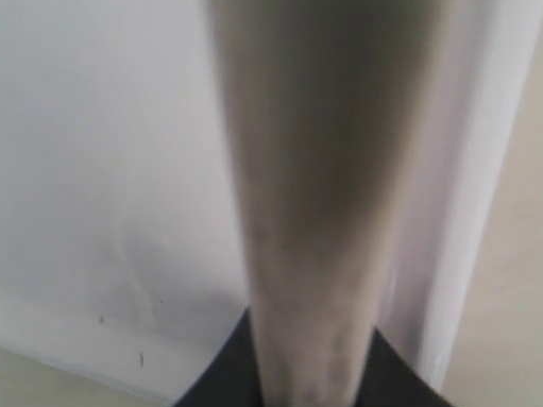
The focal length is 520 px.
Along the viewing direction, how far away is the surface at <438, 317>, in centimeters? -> 12.9cm
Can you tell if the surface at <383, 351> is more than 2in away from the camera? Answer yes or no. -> yes
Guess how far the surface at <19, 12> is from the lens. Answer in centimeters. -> 12.8cm
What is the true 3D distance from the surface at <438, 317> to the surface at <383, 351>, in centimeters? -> 4.3cm
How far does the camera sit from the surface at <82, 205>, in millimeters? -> 155mm
